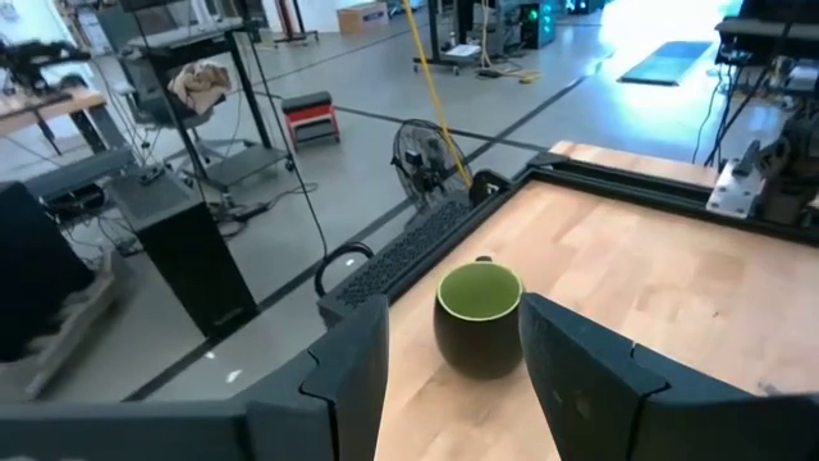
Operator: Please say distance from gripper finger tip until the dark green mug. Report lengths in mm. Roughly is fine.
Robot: 345 millimeters.
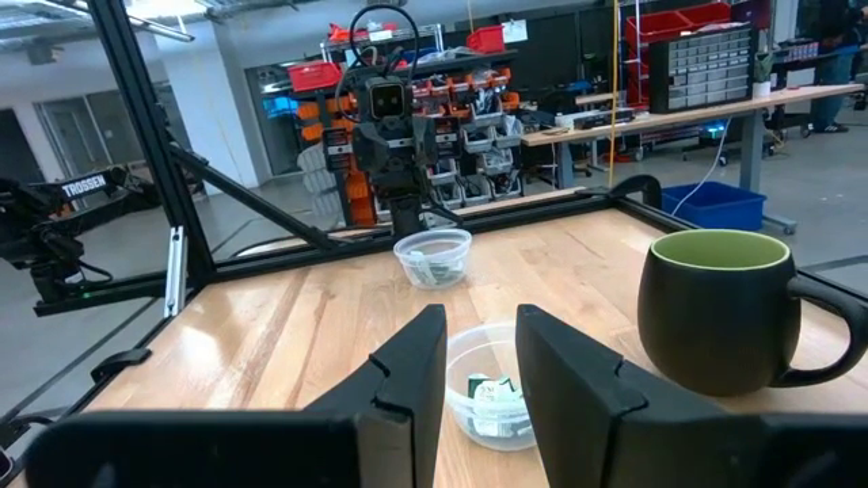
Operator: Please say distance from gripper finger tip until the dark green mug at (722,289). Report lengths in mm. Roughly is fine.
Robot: 243 millimeters.
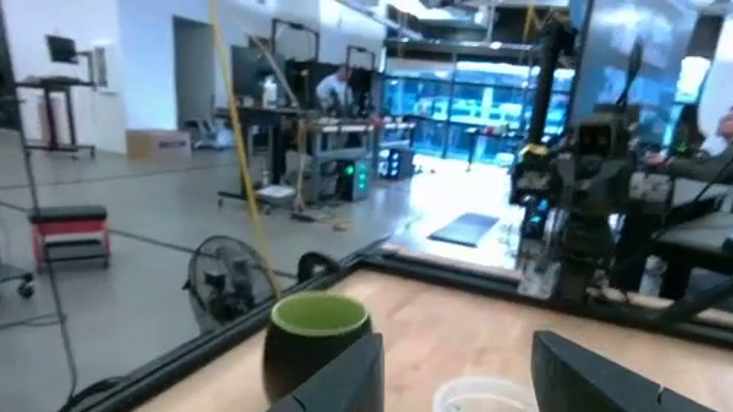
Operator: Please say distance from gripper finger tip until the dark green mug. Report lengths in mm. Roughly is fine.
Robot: 354 millimeters.
